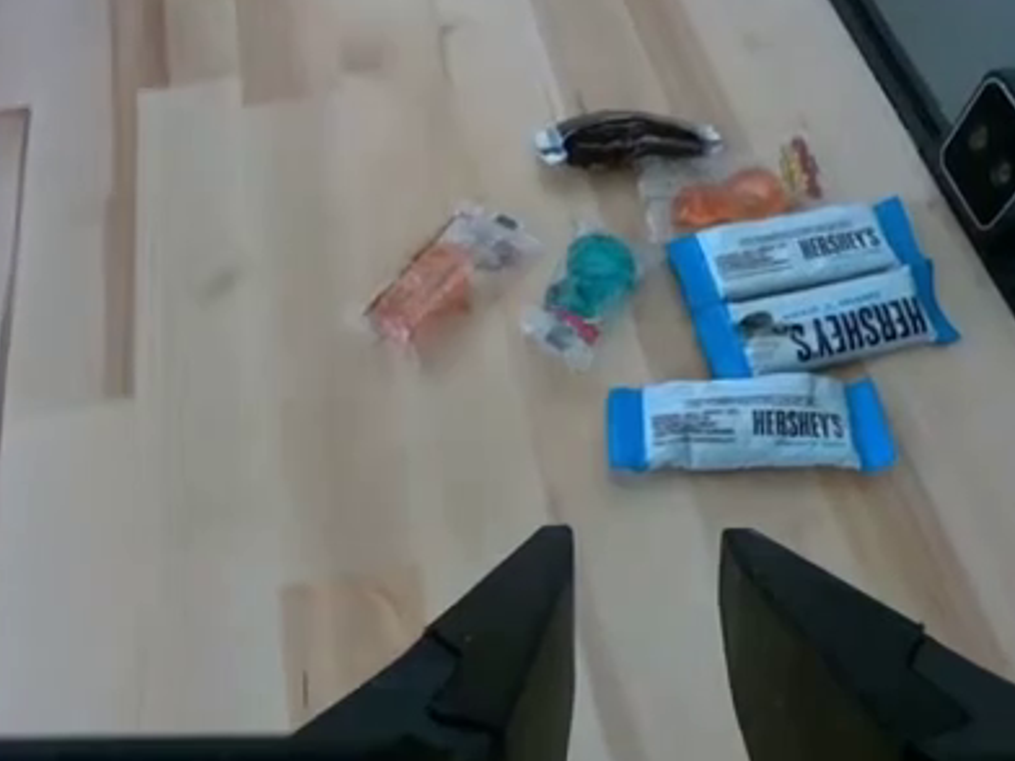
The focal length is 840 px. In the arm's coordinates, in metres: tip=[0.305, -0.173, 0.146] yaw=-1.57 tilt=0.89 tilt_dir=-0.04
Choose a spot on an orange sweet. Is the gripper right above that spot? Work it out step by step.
Orange sweet: at (431, 273)
Spot straight below the gripper: (585, 753)
Offset right in the image ≈ -0.057 m
Offset up in the image ≈ 0.168 m
Image right, in the arm's axes = (cos(yaw), sin(yaw)) = (cos(-1.57), sin(-1.57)) = (0.001, -1.000)
Image up, in the arm's axes = (-sin(yaw), cos(yaw)) = (1.000, 0.001)
Move = offset right × image right + offset up × image up = -0.057 × (0.001, -1.000) + 0.168 × (1.000, 0.001) = (0.168, 0.057) m
Goal = tip + move = (0.305, -0.173) + (0.168, 0.057) = (0.473, -0.116) m
Length of the move = √(0.168² + 0.057²) = 0.177 m
Lined up (within 0.02 m)? 0.177 ≥ 0.02, so no
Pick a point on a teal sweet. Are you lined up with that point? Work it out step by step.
Teal sweet: at (581, 280)
Spot straight below the gripper: (585, 753)
Offset right in the image ≈ -0.001 m
Offset up in the image ≈ 0.161 m
Image right, in the arm's axes = (cos(yaw), sin(yaw)) = (cos(-1.57), sin(-1.57)) = (0.001, -1.000)
Image up, in the arm's axes = (-sin(yaw), cos(yaw)) = (1.000, 0.001)
Move = offset right × image right + offset up × image up = -0.001 × (0.001, -1.000) + 0.161 × (1.000, 0.001) = (0.161, 0.001) m
Goal = tip + move = (0.305, -0.173) + (0.161, 0.001) = (0.466, -0.172) m
Length of the move = √(0.161² + 0.001²) = 0.161 m
Lined up (within 0.02 m)? 0.161 ≥ 0.02, so no
